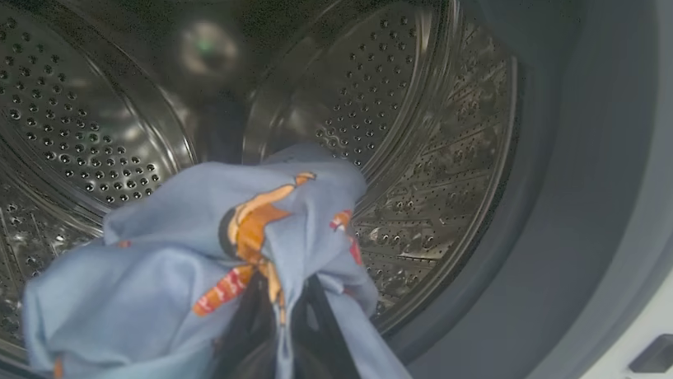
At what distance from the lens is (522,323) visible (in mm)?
178

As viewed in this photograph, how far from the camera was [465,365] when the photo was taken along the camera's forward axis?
20.2 centimetres

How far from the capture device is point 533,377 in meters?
0.163

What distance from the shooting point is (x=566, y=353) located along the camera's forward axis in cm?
15.3

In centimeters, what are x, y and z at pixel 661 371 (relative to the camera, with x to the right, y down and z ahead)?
(12.3, 6.9, 15.7)

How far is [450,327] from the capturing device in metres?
0.222

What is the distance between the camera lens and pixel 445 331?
8.81 inches

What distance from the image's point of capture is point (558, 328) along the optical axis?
157 millimetres

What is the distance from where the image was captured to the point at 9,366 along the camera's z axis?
0.680ft

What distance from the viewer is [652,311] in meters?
0.134
